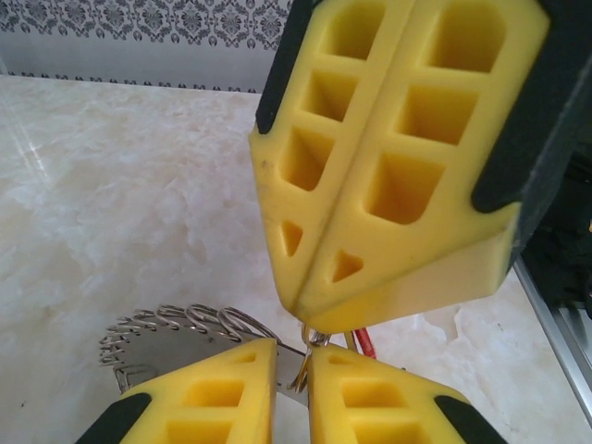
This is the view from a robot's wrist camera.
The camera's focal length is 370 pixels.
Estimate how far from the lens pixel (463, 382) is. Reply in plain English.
Pixel (463, 382) lies at roughly 9.2 inches from the camera.
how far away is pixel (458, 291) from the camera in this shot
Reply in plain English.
The distance between the lens and pixel (458, 291) is 2.6 inches.
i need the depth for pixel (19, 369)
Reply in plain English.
Measured from the camera, pixel (19, 369) is 8.9 inches away.
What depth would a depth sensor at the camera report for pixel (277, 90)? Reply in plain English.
The estimated depth of pixel (277, 90) from the camera is 2.8 inches.
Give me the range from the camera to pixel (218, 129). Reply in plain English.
In this image, the depth of pixel (218, 129) is roughly 17.7 inches.
